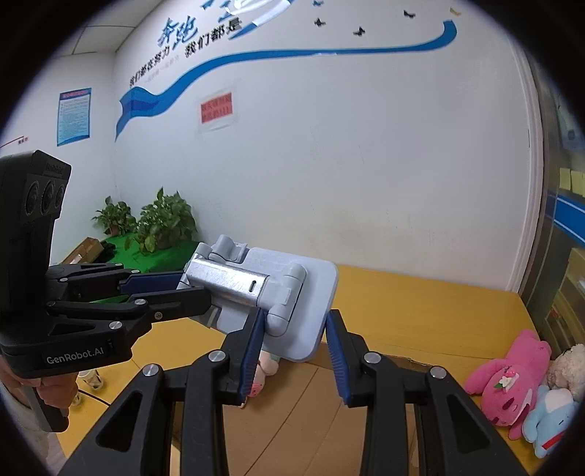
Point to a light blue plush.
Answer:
(552, 417)

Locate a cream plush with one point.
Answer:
(569, 370)

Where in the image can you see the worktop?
(421, 304)

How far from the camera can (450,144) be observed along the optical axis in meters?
0.567

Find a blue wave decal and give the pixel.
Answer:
[293, 55]

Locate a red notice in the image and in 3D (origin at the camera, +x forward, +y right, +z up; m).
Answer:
(216, 108), at (0.887, -0.374, 0.700)

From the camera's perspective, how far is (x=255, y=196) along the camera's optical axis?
3.233 feet

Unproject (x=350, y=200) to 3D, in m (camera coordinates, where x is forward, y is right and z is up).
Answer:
(0.812, 0.213, 0.195)

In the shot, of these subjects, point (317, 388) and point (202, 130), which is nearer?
point (317, 388)

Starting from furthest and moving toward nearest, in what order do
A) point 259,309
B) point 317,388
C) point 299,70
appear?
1. point 299,70
2. point 317,388
3. point 259,309

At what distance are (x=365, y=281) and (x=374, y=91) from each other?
70.1 centimetres

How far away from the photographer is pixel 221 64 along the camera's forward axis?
2.565ft

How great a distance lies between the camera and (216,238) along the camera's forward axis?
120.1 cm

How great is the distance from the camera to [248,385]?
0.069 meters

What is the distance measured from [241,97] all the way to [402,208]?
83.2cm

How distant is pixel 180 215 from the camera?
1116mm

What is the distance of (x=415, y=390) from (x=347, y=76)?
2.969ft

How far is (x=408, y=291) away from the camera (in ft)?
2.284

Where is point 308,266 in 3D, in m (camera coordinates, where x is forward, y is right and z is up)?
(0.136, 0.009, -0.009)

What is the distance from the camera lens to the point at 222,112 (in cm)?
88.3

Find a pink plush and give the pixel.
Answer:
(508, 377)

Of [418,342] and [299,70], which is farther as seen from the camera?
[299,70]

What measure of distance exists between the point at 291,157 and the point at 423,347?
0.802m
